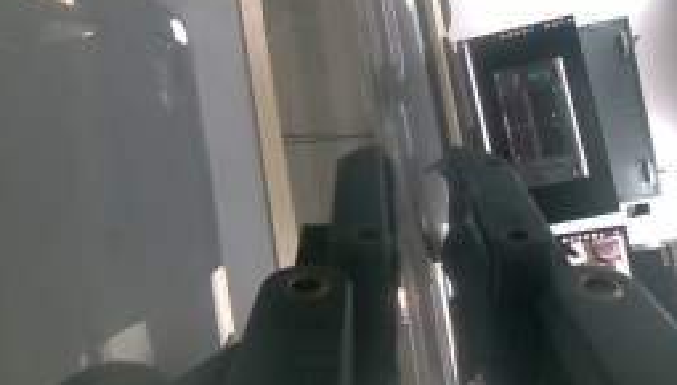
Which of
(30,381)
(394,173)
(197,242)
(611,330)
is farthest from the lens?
(197,242)

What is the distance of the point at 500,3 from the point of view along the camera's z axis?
402.8 centimetres

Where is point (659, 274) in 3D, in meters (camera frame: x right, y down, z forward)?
(2.204, 0.564, 3.872)

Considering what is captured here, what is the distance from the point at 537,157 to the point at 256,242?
1.486 meters

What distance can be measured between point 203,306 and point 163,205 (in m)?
0.052

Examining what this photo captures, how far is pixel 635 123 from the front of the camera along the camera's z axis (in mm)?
3921

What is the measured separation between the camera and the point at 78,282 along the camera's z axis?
0.204m

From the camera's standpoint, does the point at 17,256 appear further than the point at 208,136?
No

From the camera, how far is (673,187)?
12.634ft

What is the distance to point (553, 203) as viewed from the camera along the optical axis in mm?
1661

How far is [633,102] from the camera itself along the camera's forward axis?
391.5 cm

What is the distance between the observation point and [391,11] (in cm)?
9.4

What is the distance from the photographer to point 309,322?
6.4 centimetres

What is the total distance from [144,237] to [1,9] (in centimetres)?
9.9

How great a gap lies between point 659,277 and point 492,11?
218.7 centimetres

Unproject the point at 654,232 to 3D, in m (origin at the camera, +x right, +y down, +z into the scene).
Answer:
(2.200, 0.277, 3.917)

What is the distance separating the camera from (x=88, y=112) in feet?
0.727

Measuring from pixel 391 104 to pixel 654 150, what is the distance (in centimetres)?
437.6

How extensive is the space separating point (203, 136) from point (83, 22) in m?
0.090

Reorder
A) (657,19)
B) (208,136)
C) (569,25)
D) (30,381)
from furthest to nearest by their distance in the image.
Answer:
(657,19) > (569,25) > (208,136) > (30,381)

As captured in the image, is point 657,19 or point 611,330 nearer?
point 611,330

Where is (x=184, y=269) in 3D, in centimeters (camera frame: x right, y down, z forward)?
(-6.9, 3.4, 26.7)
